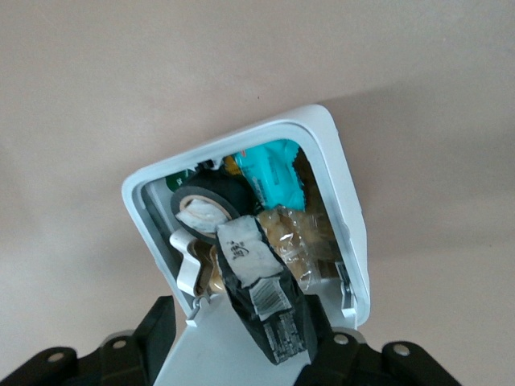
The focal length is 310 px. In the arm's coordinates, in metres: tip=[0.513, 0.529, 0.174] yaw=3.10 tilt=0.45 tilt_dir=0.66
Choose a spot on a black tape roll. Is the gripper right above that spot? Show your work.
Black tape roll: pixel (205, 202)
Going straight down, the gripper lands at: (248, 291)
Gap right in the image: about -0.043 m
Gap up in the image: about 0.034 m
Image right, in the arm's axes = (cos(yaw), sin(yaw)) = (cos(3.10), sin(3.10)) = (-0.999, 0.042)
Image up, in the arm's axes = (-sin(yaw), cos(yaw)) = (-0.042, -0.999)
Move = gap right * image right + gap up * image up = -0.043 * (-0.999, 0.042) + 0.034 * (-0.042, -0.999) = (0.042, -0.036) m
New position = tip + move = (0.513, 0.529) + (0.042, -0.036) = (0.555, 0.493) m
Distance to move = sqrt(0.042^2 + (-0.036)^2) = 0.055 m
Lined up (within 0.02 m)? 0.055 >= 0.02, so no
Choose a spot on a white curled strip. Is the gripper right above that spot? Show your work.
White curled strip: pixel (187, 262)
Going straight down, the gripper lands at: (248, 291)
Gap right in the image: about -0.064 m
Gap up in the image: about -0.021 m (measured parallel to the ground, though from here the point appears above the landing spot)
Image right, in the arm's axes = (cos(yaw), sin(yaw)) = (cos(3.10), sin(3.10)) = (-0.999, 0.042)
Image up, in the arm's axes = (-sin(yaw), cos(yaw)) = (-0.042, -0.999)
Move = gap right * image right + gap up * image up = -0.064 * (-0.999, 0.042) + (-0.021) * (-0.042, -0.999) = (0.065, 0.018) m
New position = tip + move = (0.513, 0.529) + (0.065, 0.018) = (0.578, 0.547) m
Distance to move = sqrt(0.065^2 + 0.018^2) = 0.067 m
Lined up (within 0.02 m)? 0.067 >= 0.02, so no
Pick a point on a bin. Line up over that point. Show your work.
Bin: pixel (341, 202)
Going straight down, the gripper lands at: (248, 291)
Gap right in the image: about 0.043 m
Gap up in the image: about 0.042 m
Image right, in the arm's axes = (cos(yaw), sin(yaw)) = (cos(3.10), sin(3.10)) = (-0.999, 0.042)
Image up, in the arm's axes = (-sin(yaw), cos(yaw)) = (-0.042, -0.999)
Move = gap right * image right + gap up * image up = 0.043 * (-0.999, 0.042) + 0.042 * (-0.042, -0.999) = (-0.045, -0.040) m
New position = tip + move = (0.513, 0.529) + (-0.045, -0.040) = (0.468, 0.489) m
Distance to move = sqrt((-0.045)^2 + (-0.040)^2) = 0.060 m
Already lined up (within 0.02 m)? 0.060 >= 0.02, so no
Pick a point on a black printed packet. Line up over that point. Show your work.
Black printed packet: pixel (269, 310)
Going straight down, the gripper lands at: (248, 291)
Gap right in the image: about 0.012 m
Gap up in the image: about -0.011 m
Image right, in the arm's axes = (cos(yaw), sin(yaw)) = (cos(3.10), sin(3.10)) = (-0.999, 0.042)
Image up, in the arm's axes = (-sin(yaw), cos(yaw)) = (-0.042, -0.999)
Move = gap right * image right + gap up * image up = 0.012 * (-0.999, 0.042) + (-0.011) * (-0.042, -0.999) = (-0.012, 0.011) m
New position = tip + move = (0.513, 0.529) + (-0.012, 0.011) = (0.501, 0.540) m
Distance to move = sqrt((-0.012)^2 + 0.011^2) = 0.016 m
Already lined up (within 0.02 m)? 0.016 < 0.02, so yes
